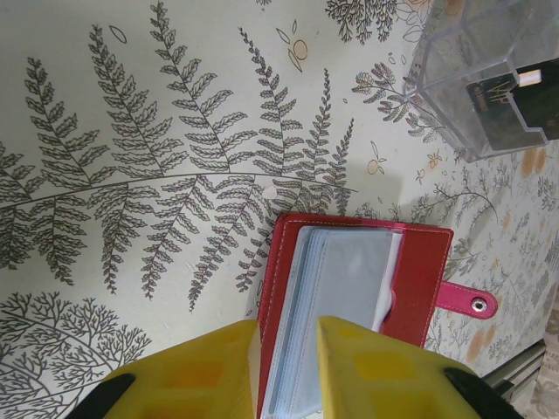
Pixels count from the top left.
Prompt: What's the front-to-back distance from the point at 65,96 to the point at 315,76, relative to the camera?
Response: About 0.053 m.

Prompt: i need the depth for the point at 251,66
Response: 0.123 m, roughly.

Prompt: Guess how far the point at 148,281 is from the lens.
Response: That's 0.116 m.

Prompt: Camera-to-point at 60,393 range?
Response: Maybe 0.105 m.

